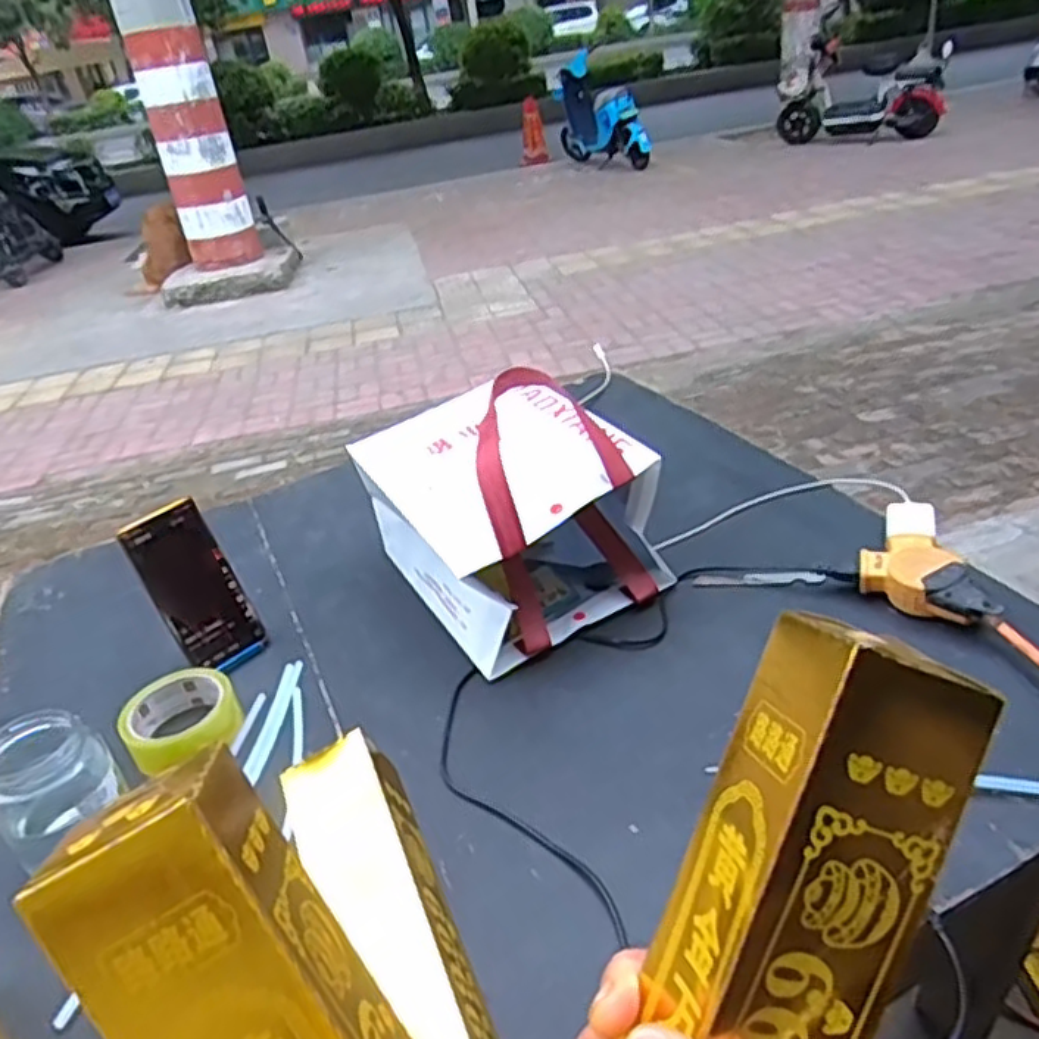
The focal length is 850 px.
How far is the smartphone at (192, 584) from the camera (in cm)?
79.4
